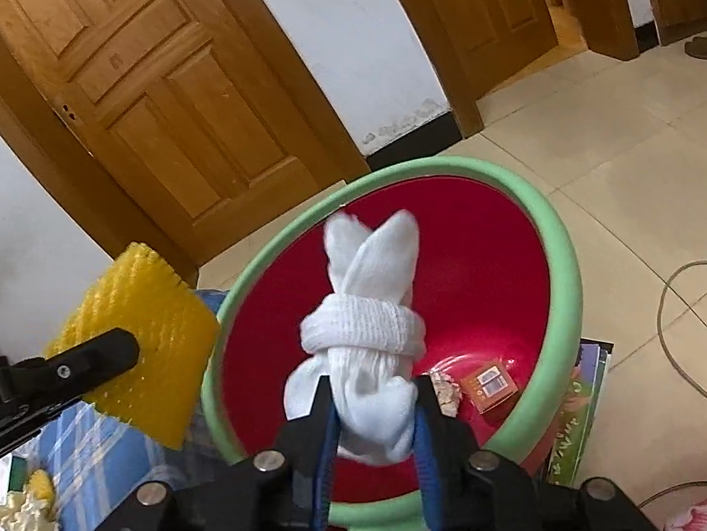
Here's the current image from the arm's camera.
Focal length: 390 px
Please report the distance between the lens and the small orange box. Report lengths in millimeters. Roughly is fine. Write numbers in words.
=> three hundred fifty-eight millimetres
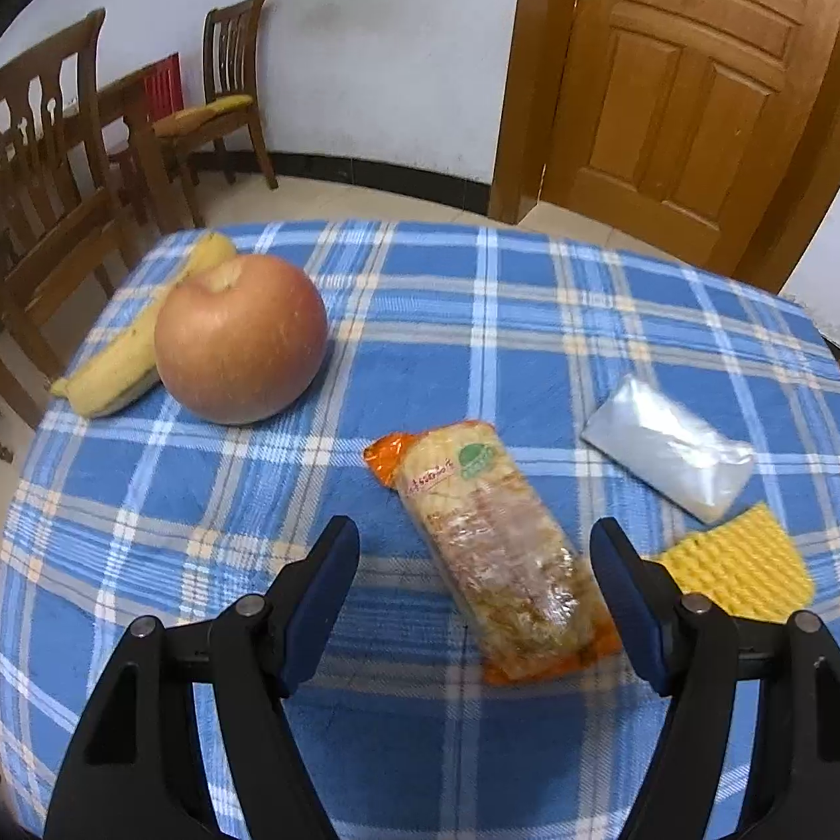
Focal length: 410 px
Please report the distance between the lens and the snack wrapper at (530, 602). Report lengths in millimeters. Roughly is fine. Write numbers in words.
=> one hundred fifteen millimetres
